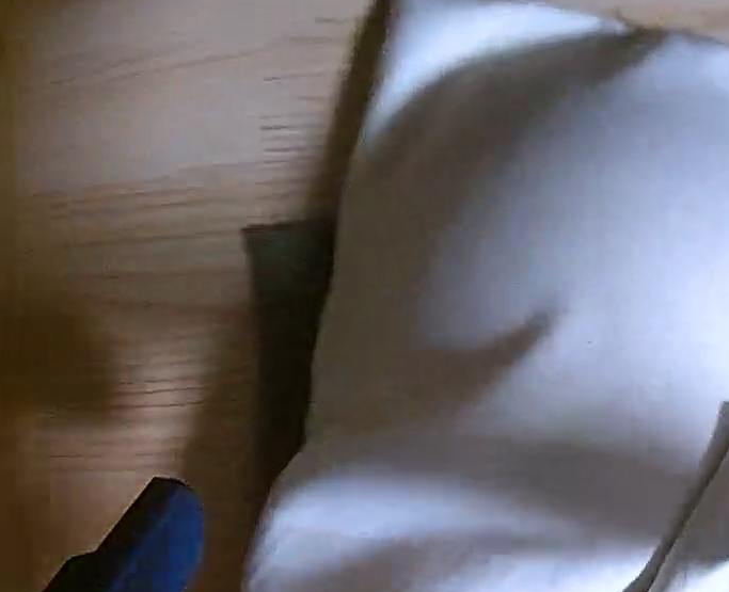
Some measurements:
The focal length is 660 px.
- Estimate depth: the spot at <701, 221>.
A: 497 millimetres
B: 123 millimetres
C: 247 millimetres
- B
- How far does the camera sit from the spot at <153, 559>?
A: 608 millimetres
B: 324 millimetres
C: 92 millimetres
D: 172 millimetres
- C
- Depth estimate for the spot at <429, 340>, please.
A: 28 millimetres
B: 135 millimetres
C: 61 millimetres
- B
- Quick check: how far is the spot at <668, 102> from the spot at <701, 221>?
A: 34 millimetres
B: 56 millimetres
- A
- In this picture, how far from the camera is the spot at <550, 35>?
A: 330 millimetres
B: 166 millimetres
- B
